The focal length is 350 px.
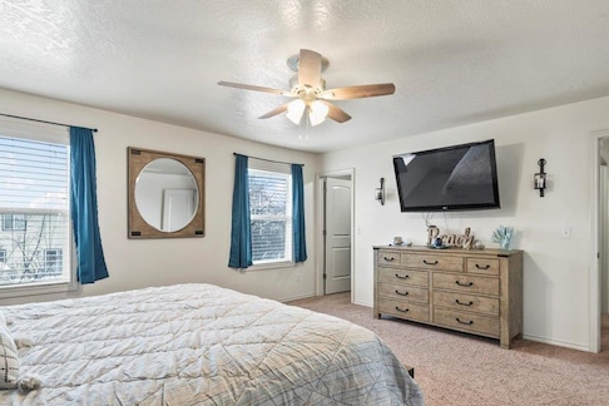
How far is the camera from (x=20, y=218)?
10.7ft

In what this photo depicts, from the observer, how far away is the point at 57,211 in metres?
3.45

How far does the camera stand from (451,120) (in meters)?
3.89

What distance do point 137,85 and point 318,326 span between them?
2.59m

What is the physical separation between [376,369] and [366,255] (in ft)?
12.0

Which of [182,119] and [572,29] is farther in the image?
[182,119]

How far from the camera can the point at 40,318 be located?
187cm

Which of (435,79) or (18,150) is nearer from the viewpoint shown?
(435,79)

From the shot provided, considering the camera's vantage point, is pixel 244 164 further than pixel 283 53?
Yes

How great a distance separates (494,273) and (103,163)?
4052 millimetres

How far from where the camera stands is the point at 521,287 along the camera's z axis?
3.49 m

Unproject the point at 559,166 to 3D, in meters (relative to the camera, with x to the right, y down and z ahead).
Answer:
(2.52, -0.36, 3.35)

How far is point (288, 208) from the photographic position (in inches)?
212

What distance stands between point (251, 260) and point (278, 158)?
1.55 meters

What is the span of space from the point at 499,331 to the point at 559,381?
0.80 metres

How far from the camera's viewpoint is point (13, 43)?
2420 mm

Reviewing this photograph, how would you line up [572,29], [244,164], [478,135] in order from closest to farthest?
[572,29] → [478,135] → [244,164]

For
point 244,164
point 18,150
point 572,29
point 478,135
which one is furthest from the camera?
point 244,164

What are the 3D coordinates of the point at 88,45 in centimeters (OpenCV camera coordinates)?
(-138, -100, 243)

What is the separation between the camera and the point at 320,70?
7.80 ft

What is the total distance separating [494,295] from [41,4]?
3.99m

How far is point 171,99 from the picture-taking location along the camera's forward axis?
337 cm

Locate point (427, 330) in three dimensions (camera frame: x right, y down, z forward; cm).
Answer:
(141, 145, 383)
